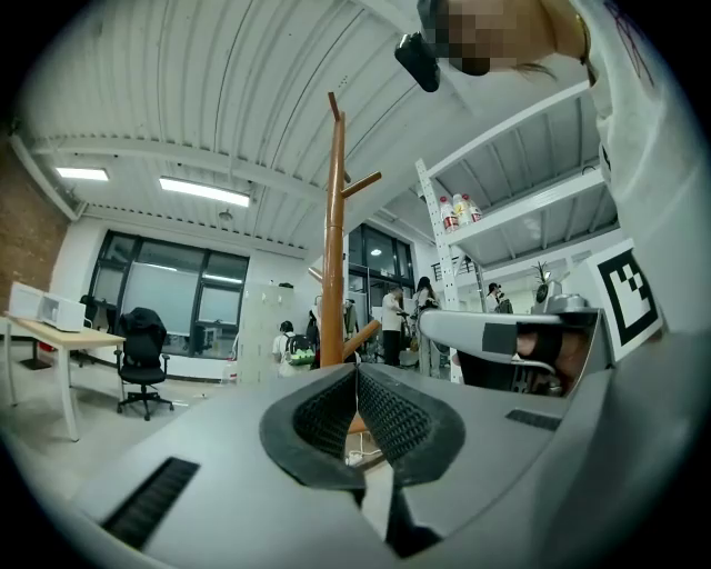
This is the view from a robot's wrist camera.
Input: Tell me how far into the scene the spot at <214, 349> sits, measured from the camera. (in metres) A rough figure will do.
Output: Close to 2.62 m.
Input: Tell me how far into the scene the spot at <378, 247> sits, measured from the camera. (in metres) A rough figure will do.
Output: Close to 6.06 m.
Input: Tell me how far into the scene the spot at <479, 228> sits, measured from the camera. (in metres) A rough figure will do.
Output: Close to 0.57 m.
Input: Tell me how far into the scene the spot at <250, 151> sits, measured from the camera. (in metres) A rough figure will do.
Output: Close to 1.45 m.
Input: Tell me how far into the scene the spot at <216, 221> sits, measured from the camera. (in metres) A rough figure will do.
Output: Close to 2.57 m.
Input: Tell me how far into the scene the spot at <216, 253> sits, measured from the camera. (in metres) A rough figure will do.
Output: Close to 3.02 m.
